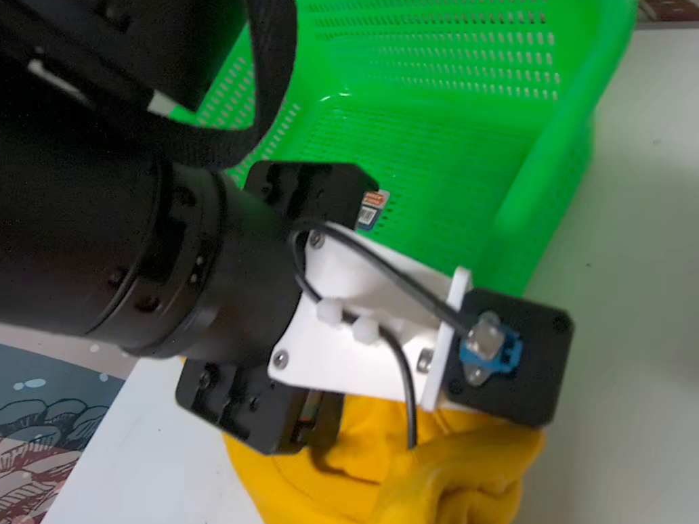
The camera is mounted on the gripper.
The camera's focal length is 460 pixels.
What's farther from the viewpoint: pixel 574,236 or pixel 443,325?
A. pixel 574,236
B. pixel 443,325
A
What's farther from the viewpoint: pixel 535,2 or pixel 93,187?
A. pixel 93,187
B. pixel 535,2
B
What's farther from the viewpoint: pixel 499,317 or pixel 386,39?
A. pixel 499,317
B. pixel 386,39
B
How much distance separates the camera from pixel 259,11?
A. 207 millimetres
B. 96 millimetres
B
